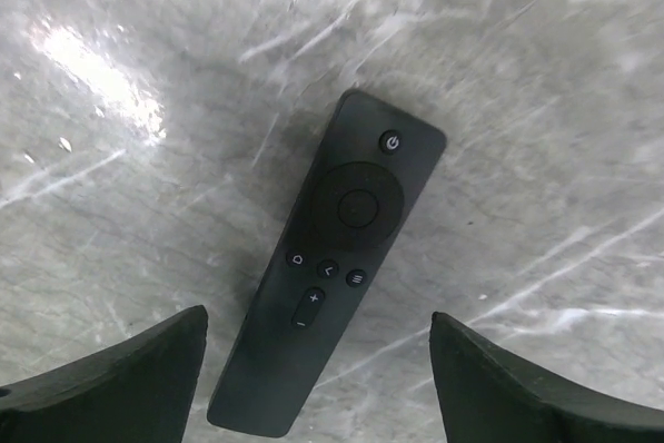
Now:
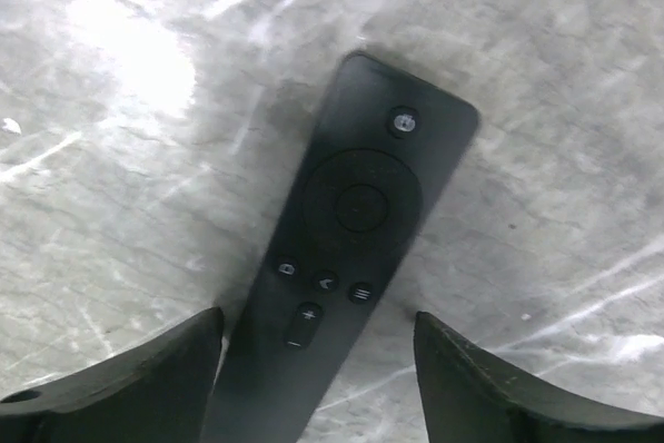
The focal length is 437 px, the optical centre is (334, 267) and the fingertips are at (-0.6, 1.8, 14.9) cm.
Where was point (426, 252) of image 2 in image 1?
[404, 245]
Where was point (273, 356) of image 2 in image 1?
[281, 336]
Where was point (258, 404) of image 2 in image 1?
[266, 382]
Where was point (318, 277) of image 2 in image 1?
[322, 266]
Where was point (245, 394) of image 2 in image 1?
[255, 373]
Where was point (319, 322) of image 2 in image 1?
[321, 304]
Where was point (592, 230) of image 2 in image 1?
[529, 225]
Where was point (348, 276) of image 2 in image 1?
[346, 264]
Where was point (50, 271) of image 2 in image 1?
[83, 270]
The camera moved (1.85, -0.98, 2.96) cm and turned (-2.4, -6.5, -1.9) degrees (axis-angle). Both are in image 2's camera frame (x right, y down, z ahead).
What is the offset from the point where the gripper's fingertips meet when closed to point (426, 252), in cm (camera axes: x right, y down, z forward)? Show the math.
Match in image 1: (404, 245)
Lens distortion: small
Without the rotation = (404, 245) rotated by (2.4, 6.5, 1.9) degrees = (457, 229)
Shift in x = 457 − 426 = 31 px
Pixels from centre = 457 − 334 = 123 px
Depth = (focal length × move right − pixels from centre × move ahead) / shift = (437 × 1.85 − 123 × 2.96) / 31 = (808.45 − 364.08) / 31 = 444.37 / 31 = 14.3 cm
Right of the camera = (x − centre x) × depth / focal length = (426 − 334) × 14.3 / 437 = 3.0 cm
Down from the camera = (y − centre y) × depth / focal length = (252 − 267) × 14.3 / 437 = -0.5 cm
Offset = (right, down, depth) − fingertips = (3.0, -0.5, 14.3) − (-0.6, 1.8, 14.9) = (3.6, -2.3, -0.6) cm
Is that point where the fingertips would close? no
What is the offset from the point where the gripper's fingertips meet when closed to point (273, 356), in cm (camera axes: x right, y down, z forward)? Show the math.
Match in image 1: (281, 336)
Lens distortion: small
Without the rotation = (281, 336) rotated by (2.4, 6.5, 1.9) degrees = (329, 316)
Shift in x = 329 − 273 = 56 px
Pixels from centre = 329 − 334 = -5 px
Depth = (focal length × move right − pixels from centre × move ahead) / shift = (437 × 1.85 − (-5) × 2.96) / 56 = (808.45 − (-14.8)) / 56 = 823.25 / 56 = 14.7 cm
Right of the camera = (x − centre x) × depth / focal length = (273 − 334) × 14.7 / 437 = -2.1 cm
Down from the camera = (y − centre y) × depth / focal length = (356 − 267) × 14.7 / 437 = 3.0 cm
Offset = (right, down, depth) − fingertips = (-2.1, 3.0, 14.7) − (-0.6, 1.8, 14.9) = (-1.5, 1.2, -0.2) cm
Is that point where the fingertips would close? yes
